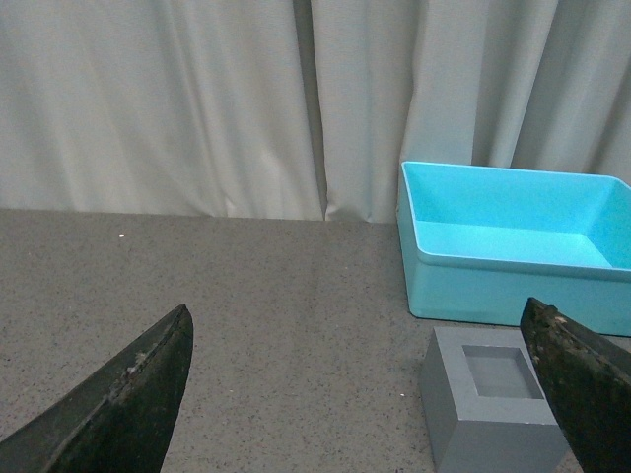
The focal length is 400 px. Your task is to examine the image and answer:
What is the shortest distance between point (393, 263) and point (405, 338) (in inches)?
5.60

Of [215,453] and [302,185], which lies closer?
[215,453]

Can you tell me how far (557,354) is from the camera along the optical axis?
0.09 meters

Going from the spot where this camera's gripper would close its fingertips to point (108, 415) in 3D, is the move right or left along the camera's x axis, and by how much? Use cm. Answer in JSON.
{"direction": "left", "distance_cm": 4.4}

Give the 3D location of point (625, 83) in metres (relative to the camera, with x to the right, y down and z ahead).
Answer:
(0.440, -0.226, 0.552)

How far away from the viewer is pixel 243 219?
2.166 feet

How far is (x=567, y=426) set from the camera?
0.08 metres

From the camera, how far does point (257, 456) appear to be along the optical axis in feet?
1.10

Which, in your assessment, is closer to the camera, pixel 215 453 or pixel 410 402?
pixel 215 453

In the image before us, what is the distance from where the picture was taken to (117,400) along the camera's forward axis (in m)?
0.07

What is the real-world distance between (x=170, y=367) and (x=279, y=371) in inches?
13.45

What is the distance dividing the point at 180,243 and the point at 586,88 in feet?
2.03

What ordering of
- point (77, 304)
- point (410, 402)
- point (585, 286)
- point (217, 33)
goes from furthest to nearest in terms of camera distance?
point (217, 33), point (77, 304), point (585, 286), point (410, 402)

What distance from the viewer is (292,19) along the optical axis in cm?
49.5

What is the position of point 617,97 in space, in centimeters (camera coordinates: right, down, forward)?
(44.0, -21.2, 56.7)

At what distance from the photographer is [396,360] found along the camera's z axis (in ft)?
1.39

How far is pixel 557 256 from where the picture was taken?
23.07 inches

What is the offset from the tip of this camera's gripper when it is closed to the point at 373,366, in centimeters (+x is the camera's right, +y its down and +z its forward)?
(5.2, 11.2, 31.4)

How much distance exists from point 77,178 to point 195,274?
28.8 cm

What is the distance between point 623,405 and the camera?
70mm

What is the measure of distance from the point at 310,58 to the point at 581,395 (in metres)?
0.54

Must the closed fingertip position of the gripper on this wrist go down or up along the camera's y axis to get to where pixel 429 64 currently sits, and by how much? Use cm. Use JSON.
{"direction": "up", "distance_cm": 25.0}

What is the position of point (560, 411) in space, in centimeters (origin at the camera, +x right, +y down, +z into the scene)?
(5.4, 3.7, 8.6)

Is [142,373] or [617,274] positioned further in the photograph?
[617,274]

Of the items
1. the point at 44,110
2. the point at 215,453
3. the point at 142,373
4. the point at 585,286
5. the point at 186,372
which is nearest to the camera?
the point at 142,373

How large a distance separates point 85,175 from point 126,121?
0.14 m

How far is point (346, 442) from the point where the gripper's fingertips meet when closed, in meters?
0.29
